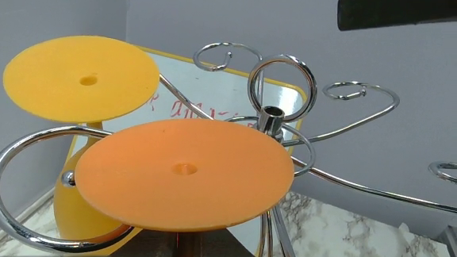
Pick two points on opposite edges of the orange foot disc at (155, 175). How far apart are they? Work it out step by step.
Real size ≈ 7.2 cm
Edge pixels: (74, 175), (293, 175)
Size in the image = 293 - 74 = 219 px
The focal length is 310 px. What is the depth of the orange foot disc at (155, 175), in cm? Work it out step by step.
Distance from the camera = focal length * real size / size in the image = 310 * 7.2 / 219 = 10.2 cm
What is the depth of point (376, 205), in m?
0.666
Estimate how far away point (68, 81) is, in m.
0.149
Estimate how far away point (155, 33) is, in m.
0.629
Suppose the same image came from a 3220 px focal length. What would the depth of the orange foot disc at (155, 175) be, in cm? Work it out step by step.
Distance from the camera = focal length * real size / size in the image = 3220 * 7.2 / 219 = 105.9 cm
